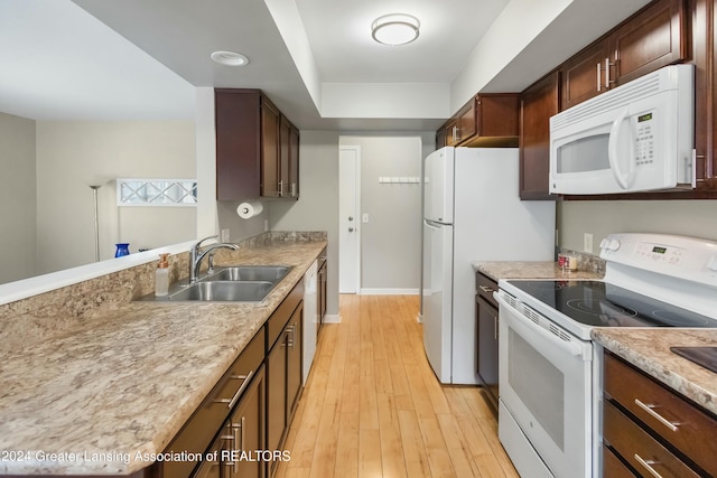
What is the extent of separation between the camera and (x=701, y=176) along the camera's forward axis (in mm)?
1188

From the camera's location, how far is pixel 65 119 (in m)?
4.75

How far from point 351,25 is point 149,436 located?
2.31 meters

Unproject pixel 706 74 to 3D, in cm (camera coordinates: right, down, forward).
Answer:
(110, -52, 116)

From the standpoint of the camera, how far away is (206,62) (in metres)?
1.99

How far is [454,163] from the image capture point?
247 centimetres

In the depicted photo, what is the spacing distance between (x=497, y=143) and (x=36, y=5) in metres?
3.08

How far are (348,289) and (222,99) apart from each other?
3.50 metres

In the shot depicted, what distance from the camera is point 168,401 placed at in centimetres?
74

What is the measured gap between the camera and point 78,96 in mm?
3846

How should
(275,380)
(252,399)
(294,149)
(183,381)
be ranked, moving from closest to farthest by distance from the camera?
(183,381) < (252,399) < (275,380) < (294,149)

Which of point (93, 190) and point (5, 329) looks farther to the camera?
point (93, 190)

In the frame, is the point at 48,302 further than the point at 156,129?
No

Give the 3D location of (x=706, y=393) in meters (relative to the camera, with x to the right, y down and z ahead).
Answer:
(0.74, 0.33, 0.78)

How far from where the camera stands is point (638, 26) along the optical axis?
1432 mm

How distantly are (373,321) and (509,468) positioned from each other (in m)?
2.40

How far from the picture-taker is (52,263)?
16.0 ft

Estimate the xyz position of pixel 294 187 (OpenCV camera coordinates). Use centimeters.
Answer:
(-63, -51, 360)

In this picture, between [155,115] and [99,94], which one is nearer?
[99,94]

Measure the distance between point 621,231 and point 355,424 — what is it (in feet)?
5.97

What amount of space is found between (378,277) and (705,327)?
4.29m

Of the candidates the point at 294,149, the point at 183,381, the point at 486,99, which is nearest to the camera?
the point at 183,381

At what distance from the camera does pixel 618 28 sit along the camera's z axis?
1536 millimetres
